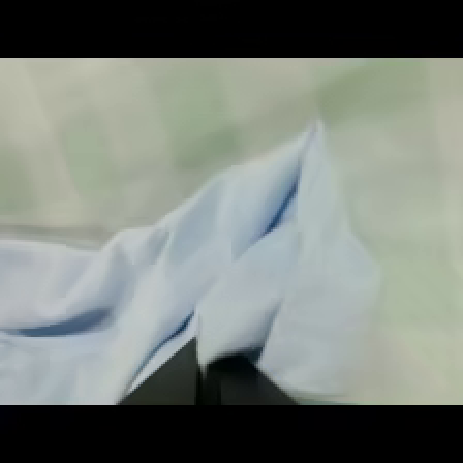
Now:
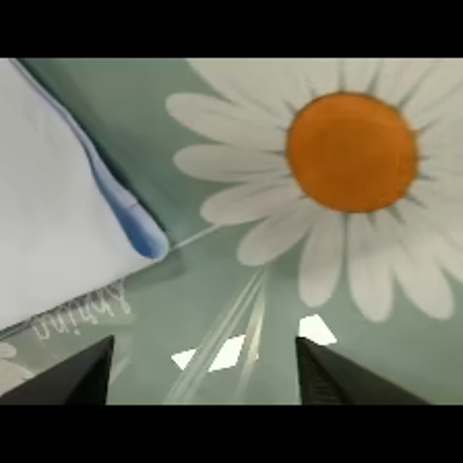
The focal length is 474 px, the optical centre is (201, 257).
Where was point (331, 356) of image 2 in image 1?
on the gripper
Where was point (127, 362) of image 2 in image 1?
out of view
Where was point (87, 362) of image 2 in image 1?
on the gripper
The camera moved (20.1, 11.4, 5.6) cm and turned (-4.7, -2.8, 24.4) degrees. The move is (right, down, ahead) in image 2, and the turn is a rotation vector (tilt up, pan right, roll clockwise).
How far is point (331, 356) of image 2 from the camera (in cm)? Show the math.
Same point in image 1: it moves with the camera, so can't triangulate
Estimated depth ~ 17.0 cm
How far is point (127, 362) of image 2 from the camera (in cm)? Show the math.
Same point in image 1: out of view, so can't triangulate
Estimated depth ~ 28.5 cm
